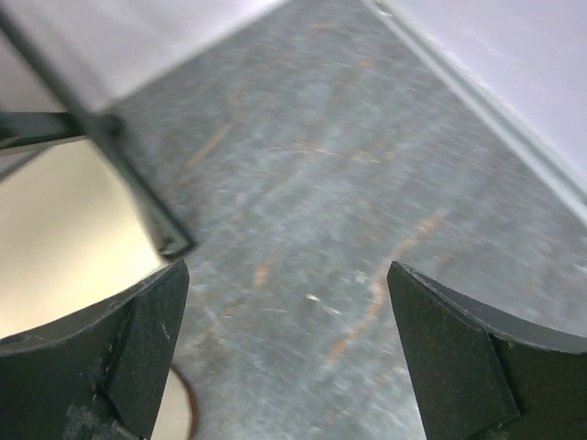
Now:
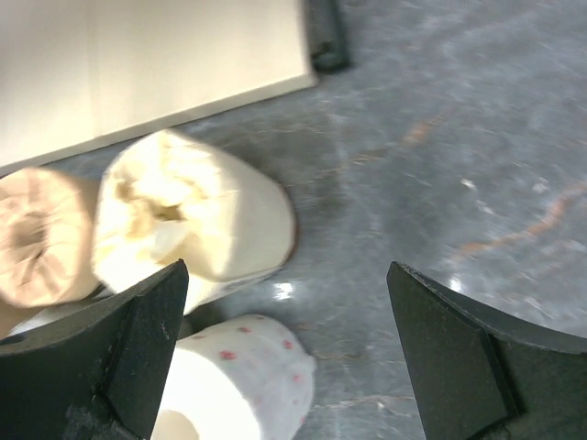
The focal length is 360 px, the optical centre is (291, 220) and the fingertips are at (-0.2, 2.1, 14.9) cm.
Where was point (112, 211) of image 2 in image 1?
out of view
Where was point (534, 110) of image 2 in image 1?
[331, 228]
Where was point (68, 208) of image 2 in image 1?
out of view
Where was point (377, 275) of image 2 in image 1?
[276, 408]
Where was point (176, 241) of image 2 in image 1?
out of view
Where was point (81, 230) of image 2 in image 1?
out of view
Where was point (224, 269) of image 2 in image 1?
out of view
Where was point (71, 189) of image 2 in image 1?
out of view
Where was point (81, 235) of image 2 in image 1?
out of view
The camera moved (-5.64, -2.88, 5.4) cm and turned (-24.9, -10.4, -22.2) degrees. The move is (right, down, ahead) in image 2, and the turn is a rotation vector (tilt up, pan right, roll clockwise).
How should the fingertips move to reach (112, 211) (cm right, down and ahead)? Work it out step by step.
Match in image 1: out of view, so can't triangulate
Depth by eye ≈ 22.6 cm
Right of the camera ≈ -11.4 cm
Down from the camera ≈ -0.6 cm
From the fingertips = (right, down, depth) - fingertips = (-11.4, -0.6, 22.6) - (-0.2, 2.1, 14.9) = (-11.2, -2.7, 7.7) cm
Between the fingers? no
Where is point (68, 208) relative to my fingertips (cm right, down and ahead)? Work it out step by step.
Match in image 1: out of view, so can't triangulate
Depth by eye ≈ 25.8 cm
Right of the camera ≈ -16.2 cm
Down from the camera ≈ -0.9 cm
From the fingertips = (right, down, depth) - fingertips = (-16.2, -0.9, 25.8) - (-0.2, 2.1, 14.9) = (-16.0, -3.0, 10.9) cm
Between the fingers? no
